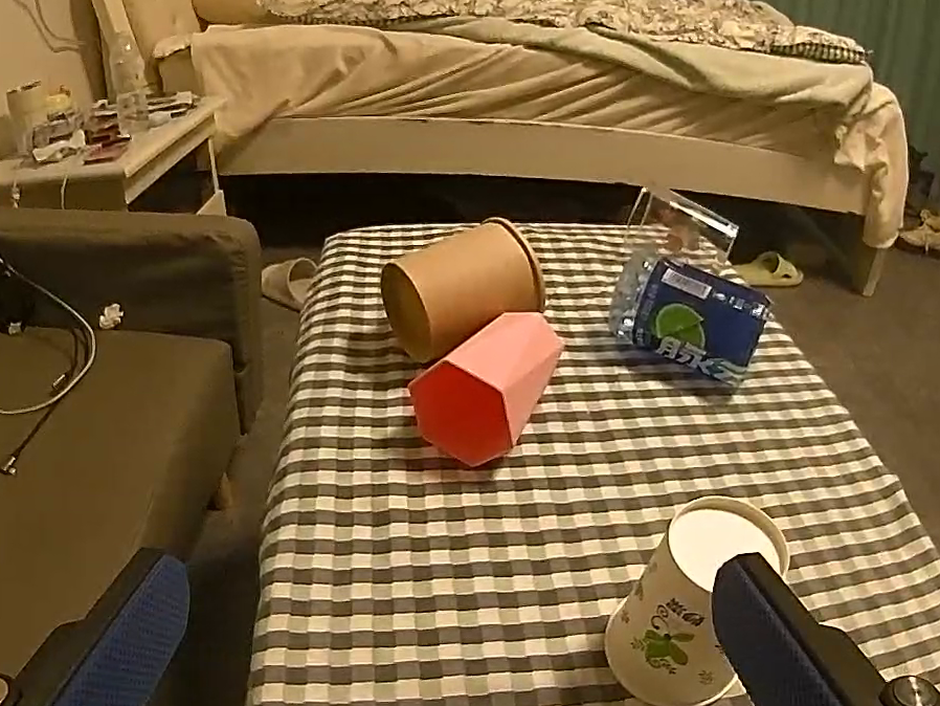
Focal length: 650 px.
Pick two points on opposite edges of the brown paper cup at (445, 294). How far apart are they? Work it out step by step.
True size ≈ 11.1 cm
Edge pixels: (390, 321), (533, 254)
Size in the image = √((533 - 390)² + (321 - 254)²) = 158 px
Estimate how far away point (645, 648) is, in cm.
24.8
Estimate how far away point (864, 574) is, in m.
0.303
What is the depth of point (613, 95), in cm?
137.1
